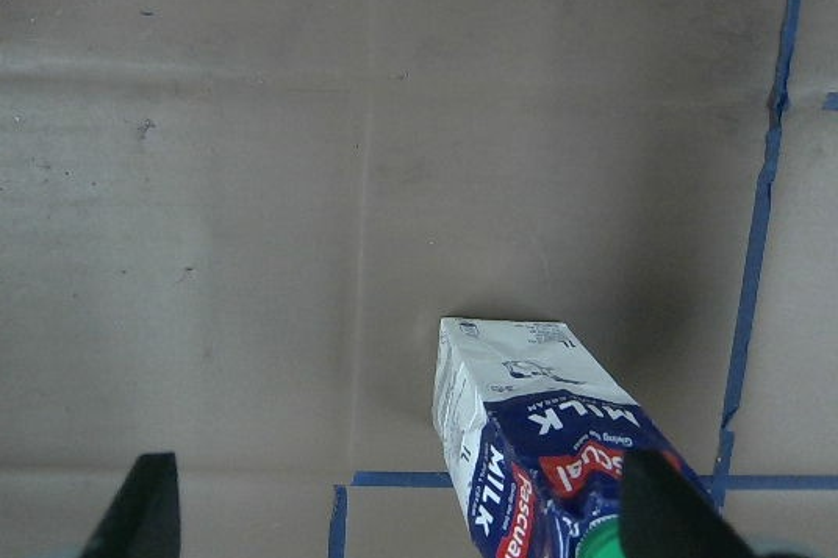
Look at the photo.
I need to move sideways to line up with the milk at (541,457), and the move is six centimetres to the right.
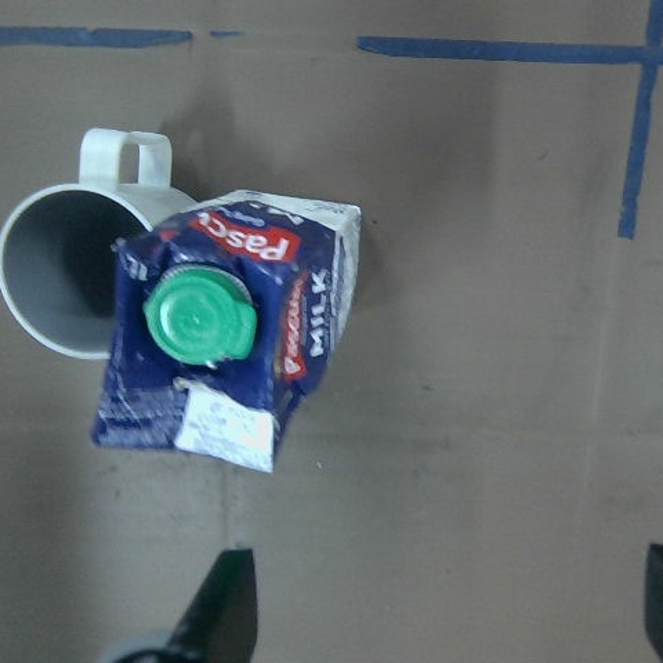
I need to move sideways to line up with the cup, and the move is nineteen centimetres to the left.
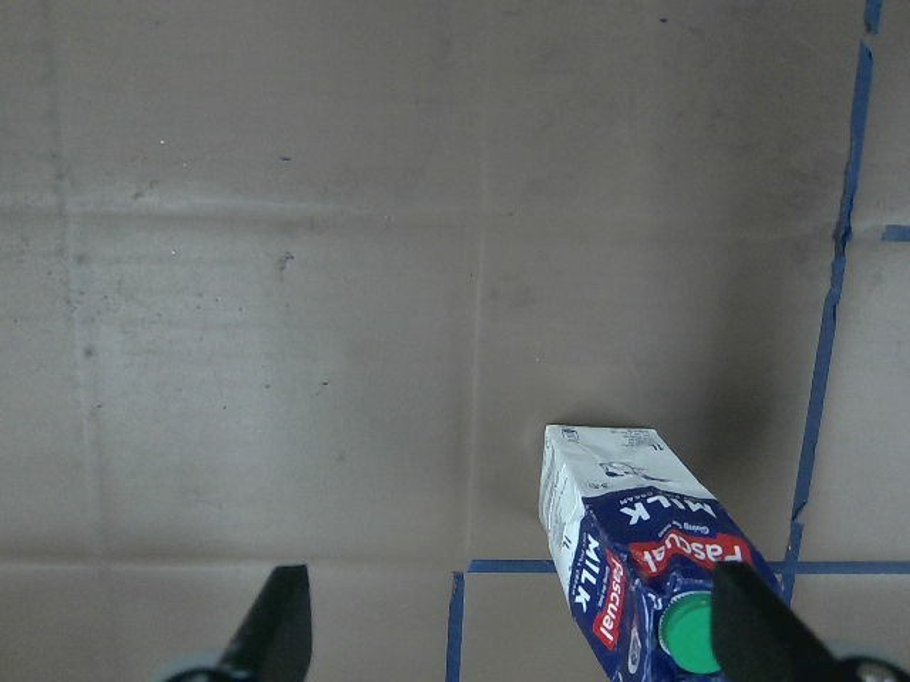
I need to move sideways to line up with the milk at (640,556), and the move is seven centimetres to the right.
